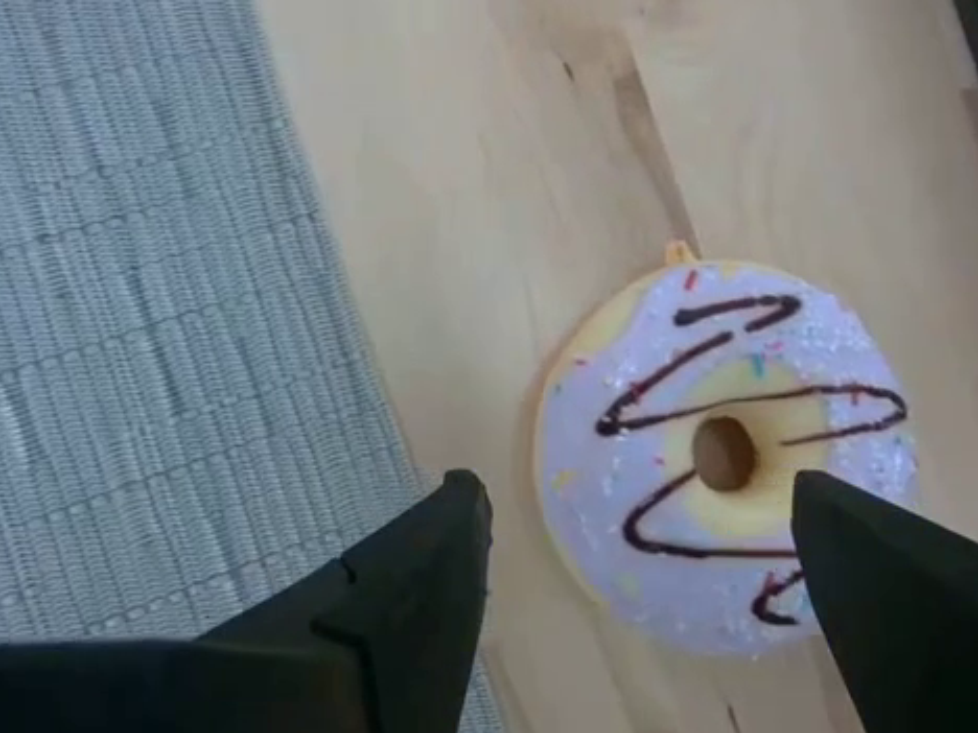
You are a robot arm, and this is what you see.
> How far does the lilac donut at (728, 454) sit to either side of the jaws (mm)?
Approximately 24 mm to the right.
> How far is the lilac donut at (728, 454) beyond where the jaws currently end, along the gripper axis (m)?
About 0.046 m along the axis.
